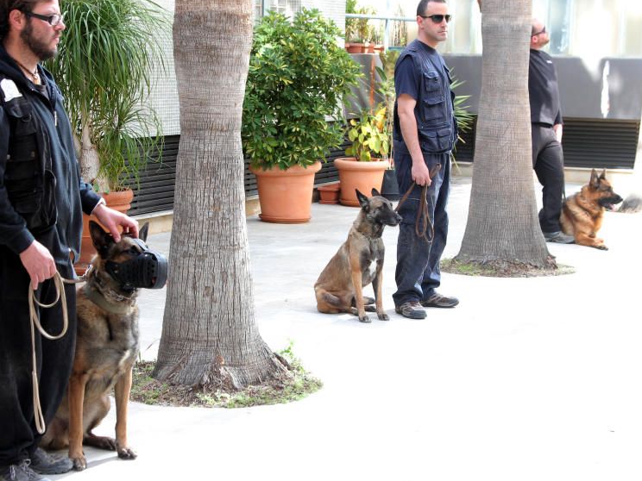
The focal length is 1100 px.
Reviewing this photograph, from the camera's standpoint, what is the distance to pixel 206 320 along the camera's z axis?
6.02m

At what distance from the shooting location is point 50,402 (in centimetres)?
454

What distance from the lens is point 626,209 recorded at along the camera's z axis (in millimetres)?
14382

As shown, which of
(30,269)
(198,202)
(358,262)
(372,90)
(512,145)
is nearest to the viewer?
(30,269)

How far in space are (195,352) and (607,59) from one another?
13144 millimetres

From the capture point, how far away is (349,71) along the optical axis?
516 inches

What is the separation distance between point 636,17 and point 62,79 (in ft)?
38.3

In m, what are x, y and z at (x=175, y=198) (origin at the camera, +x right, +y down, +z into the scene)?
(-0.81, -0.23, 6.14)

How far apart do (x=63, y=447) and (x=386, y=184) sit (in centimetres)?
977

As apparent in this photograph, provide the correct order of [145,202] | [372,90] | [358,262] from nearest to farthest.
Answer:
[358,262] < [145,202] < [372,90]

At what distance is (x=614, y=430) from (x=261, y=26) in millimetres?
8199

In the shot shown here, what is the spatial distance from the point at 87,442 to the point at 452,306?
13.5 ft

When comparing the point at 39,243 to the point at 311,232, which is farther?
the point at 311,232

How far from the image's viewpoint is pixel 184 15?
232 inches

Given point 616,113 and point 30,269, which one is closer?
point 30,269

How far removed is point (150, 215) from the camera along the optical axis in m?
12.0

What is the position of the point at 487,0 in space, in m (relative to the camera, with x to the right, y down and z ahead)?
(1.52, -2.19, 10.03)

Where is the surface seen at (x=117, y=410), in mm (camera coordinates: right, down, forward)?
(-916, 768, 4943)

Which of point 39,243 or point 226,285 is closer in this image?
point 39,243

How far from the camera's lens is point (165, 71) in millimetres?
11555

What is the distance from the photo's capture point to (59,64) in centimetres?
921

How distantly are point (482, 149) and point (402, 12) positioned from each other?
945 centimetres

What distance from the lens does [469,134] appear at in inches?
750
